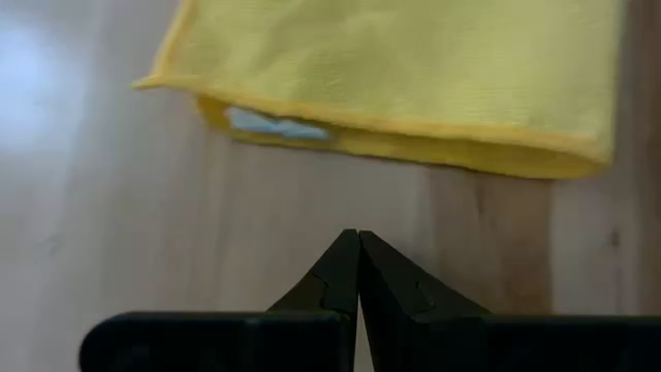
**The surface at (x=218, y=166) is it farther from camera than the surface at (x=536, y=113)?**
Yes.

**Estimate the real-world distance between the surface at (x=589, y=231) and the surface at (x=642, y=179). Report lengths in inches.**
1.0 inches.

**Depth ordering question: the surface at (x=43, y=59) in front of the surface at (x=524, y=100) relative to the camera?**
No.

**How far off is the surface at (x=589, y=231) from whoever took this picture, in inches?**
4.3 inches.

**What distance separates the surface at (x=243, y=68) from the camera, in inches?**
4.6 inches.

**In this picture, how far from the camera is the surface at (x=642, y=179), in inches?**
4.3 inches.

